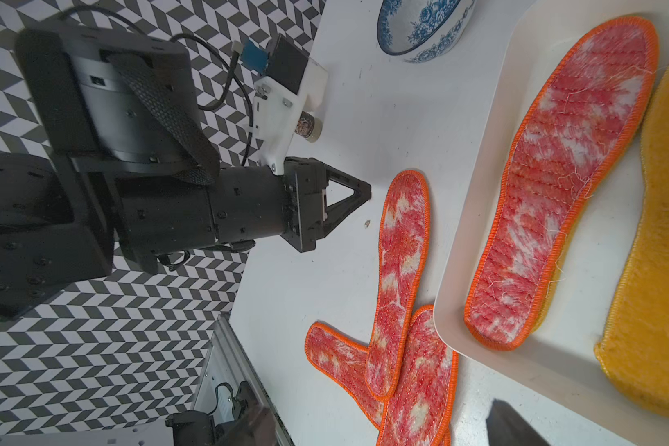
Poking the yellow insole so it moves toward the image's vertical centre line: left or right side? right
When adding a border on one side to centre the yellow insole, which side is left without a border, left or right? left
